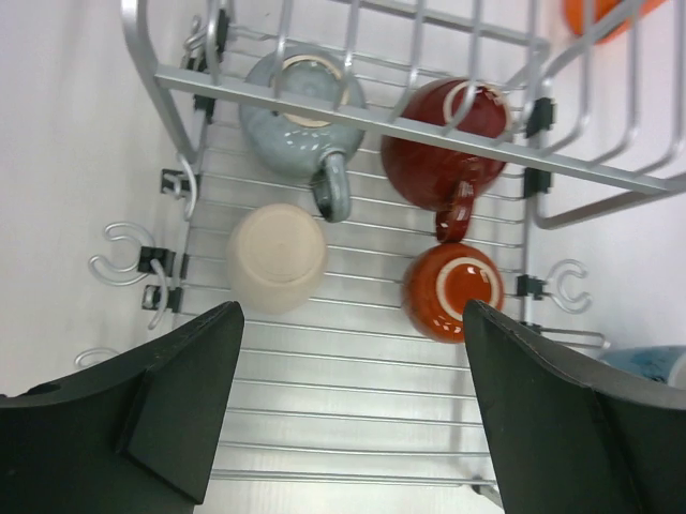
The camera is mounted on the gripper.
Can you measure the cream cup at pixel (277, 257) to the grey-blue mug at pixel (287, 148)? Answer: The distance is about 3.4 inches.
Give me the direct distance from the red-orange mug at pixel (456, 289) to the dish rack at pixel (370, 118). Answer: Just about 6.2 inches.
Find the distance between the dark red mug at pixel (429, 171) and the point at (287, 169). Answer: Around 4.4 inches, point to point.
Give me the range from the camera to the cream cup at pixel (277, 257). Answer: Looks like 9.7 inches.
quick check: the red-orange mug at pixel (456, 289) or the point at (346, 357) closer to cam? Answer: It's the red-orange mug at pixel (456, 289).
Depth-wise, how much farther is the dark red mug at pixel (429, 171) than the dish rack at pixel (370, 118)? Answer: About 4.9 inches further away.
How far off is the point at (317, 227) from whoever took this picture? Answer: Somewhere near 10.0 inches.
Find out if the point at (287, 169) is farther than 9 inches from the camera
Return a boolean. Answer: True
